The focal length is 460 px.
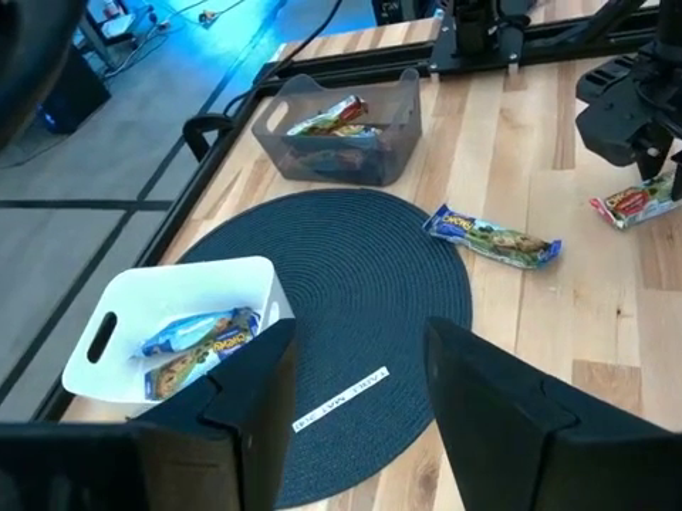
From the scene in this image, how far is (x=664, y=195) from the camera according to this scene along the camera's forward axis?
0.438 metres

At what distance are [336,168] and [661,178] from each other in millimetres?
343

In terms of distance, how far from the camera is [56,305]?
193.2 centimetres

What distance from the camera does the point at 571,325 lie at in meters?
0.397

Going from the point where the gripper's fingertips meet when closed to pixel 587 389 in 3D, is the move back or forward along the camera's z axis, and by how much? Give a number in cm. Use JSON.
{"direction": "forward", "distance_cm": 25.1}

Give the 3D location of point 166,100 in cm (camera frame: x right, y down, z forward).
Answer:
(-115.2, -102.7, 298.9)

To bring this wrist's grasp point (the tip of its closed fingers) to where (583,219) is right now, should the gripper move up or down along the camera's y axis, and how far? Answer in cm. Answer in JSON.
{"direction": "up", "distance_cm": 5.6}

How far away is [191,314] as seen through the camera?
0.504 meters

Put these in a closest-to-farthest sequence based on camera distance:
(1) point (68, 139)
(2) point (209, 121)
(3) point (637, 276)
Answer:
(3) point (637, 276) < (2) point (209, 121) < (1) point (68, 139)

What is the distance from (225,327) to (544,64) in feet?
1.815

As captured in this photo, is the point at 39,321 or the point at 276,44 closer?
the point at 39,321

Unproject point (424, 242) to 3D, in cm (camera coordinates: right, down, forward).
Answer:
(8.9, -1.4, 50.0)

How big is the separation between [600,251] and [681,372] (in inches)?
4.89

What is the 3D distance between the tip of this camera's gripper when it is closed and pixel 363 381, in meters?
0.320

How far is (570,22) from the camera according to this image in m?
0.652

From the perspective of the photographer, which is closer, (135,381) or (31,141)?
(135,381)

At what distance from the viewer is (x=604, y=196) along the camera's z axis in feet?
1.556

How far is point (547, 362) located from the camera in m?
0.383

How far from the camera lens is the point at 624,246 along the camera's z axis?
0.432 metres

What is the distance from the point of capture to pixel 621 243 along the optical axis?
17.13 inches

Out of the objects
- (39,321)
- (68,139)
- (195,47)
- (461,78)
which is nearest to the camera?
(461,78)

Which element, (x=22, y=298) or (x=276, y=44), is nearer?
(x=22, y=298)

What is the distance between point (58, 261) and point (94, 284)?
343 millimetres

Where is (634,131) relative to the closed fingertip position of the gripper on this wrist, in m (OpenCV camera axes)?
(0.211, -0.112, 0.239)

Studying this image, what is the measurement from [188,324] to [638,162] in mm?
465

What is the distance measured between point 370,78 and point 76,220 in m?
2.141

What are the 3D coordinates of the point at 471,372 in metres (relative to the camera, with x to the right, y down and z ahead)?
(0.022, 0.020, 0.080)
